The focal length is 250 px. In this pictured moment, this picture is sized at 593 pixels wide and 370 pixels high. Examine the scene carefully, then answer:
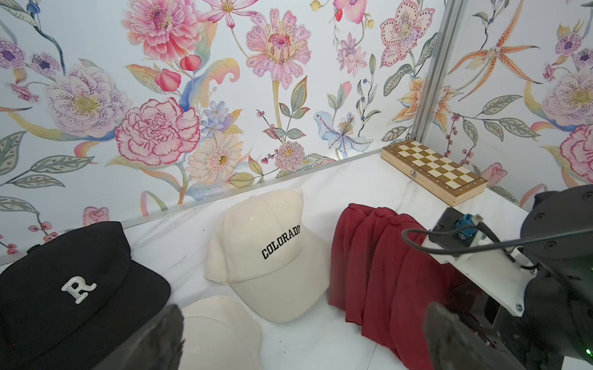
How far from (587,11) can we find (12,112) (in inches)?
40.21

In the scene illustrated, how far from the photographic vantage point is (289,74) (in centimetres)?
56.9

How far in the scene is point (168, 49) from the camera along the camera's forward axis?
1.478 feet

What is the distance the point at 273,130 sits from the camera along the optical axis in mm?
623

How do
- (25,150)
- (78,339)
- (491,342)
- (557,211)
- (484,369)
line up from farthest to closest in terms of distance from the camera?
(25,150) > (78,339) > (491,342) > (557,211) > (484,369)

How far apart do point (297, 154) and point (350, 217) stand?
33.0cm

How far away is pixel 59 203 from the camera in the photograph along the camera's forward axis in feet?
1.628

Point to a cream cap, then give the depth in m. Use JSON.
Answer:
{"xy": [219, 345], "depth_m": 0.262}

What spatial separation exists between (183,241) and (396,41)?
0.688 metres

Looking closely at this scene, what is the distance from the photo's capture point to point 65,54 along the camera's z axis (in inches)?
15.63

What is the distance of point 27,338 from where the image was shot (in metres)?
0.331

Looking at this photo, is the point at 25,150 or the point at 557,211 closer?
the point at 557,211

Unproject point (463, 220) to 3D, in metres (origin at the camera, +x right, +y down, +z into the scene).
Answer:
(0.163, 0.033, 0.234)

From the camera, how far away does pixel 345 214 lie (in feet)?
1.330

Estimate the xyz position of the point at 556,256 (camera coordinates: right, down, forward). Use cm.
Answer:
(15.9, 4.1, 14.5)

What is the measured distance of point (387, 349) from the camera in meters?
0.341

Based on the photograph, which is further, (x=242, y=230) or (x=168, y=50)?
(x=168, y=50)

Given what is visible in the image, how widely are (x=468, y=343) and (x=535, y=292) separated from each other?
20.7 centimetres
